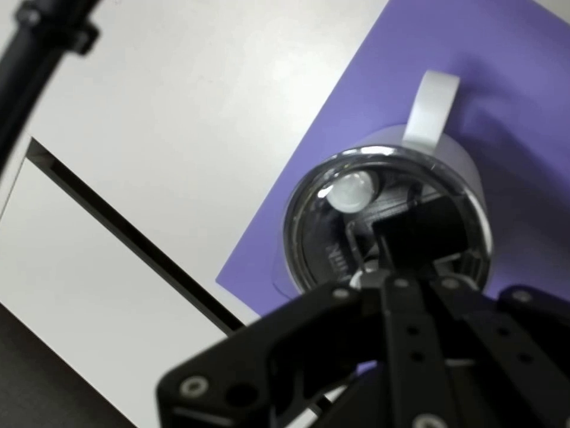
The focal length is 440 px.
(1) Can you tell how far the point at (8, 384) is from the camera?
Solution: Depth: 41.6 centimetres.
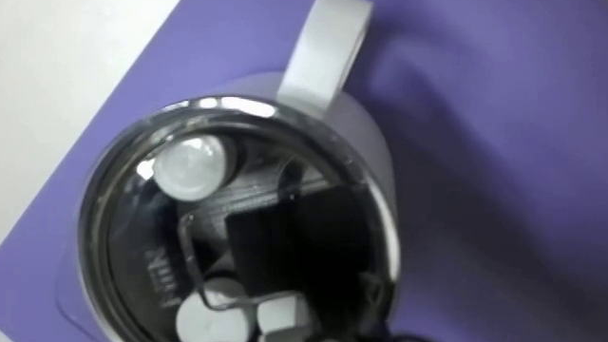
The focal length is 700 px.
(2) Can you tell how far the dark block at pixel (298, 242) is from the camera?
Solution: Depth: 18.0 centimetres.
